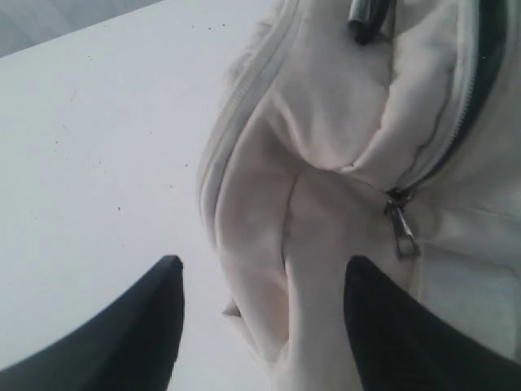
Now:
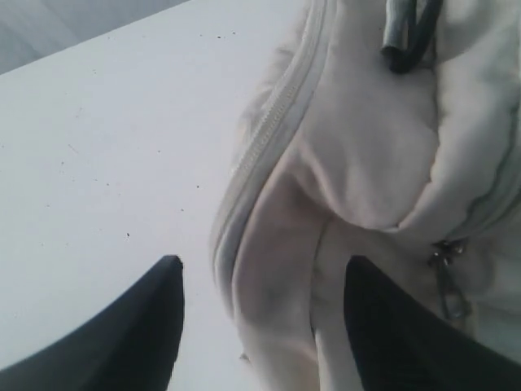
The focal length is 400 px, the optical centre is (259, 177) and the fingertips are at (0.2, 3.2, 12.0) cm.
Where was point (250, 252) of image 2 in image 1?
[232, 188]
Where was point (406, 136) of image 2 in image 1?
[363, 92]
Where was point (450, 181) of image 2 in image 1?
[396, 126]
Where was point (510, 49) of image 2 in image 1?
[450, 22]
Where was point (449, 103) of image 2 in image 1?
[400, 66]
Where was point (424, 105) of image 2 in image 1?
[381, 70]
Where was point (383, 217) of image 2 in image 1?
[341, 158]
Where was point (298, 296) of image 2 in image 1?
[272, 232]
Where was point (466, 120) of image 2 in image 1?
[411, 78]
